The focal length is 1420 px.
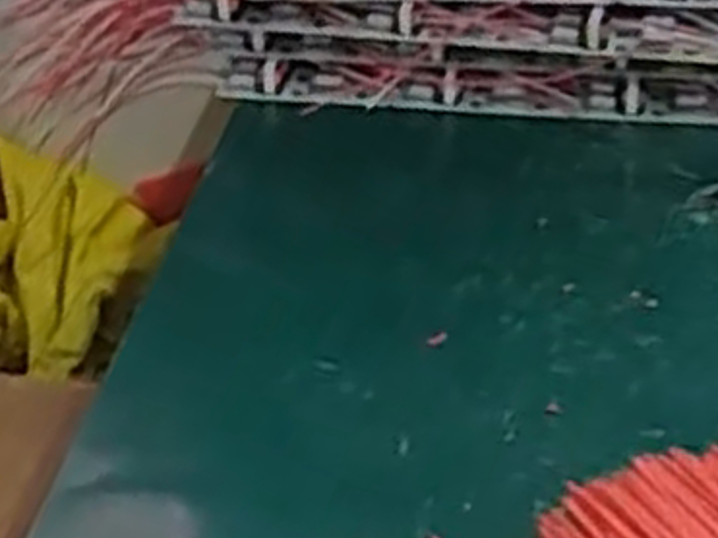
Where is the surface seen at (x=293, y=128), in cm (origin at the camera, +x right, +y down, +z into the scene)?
(-2.7, -5.9, 60.3)

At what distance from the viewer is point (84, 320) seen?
4.794 ft

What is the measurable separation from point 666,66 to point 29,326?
41.12 inches

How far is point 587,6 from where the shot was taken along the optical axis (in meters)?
0.56

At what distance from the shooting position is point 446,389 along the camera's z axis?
42.1 cm

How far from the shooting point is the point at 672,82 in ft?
1.85

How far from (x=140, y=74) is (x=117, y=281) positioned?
0.83 meters

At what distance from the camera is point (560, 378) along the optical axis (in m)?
0.43

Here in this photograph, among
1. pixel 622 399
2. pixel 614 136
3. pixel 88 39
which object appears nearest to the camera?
pixel 622 399

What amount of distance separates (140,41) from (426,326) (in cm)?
23.9

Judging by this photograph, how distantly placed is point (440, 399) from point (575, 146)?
0.570 feet

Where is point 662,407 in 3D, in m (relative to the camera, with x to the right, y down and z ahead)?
(0.091, 0.041, 0.419)

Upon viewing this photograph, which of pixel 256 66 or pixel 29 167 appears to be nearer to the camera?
pixel 256 66

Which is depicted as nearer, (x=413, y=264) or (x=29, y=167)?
(x=413, y=264)

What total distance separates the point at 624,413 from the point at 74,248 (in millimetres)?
1143

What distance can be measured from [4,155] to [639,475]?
1.28 meters

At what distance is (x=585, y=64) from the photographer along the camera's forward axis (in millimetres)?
562

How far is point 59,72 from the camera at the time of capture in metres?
0.68

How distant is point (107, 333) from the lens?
57.16 inches

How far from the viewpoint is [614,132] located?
56.0 centimetres

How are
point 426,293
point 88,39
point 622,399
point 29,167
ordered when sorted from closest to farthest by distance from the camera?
point 622,399 → point 426,293 → point 88,39 → point 29,167

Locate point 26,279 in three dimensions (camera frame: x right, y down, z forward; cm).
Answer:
(-34.2, 1.2, 150.1)

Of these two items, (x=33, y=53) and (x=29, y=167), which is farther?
(x=29, y=167)
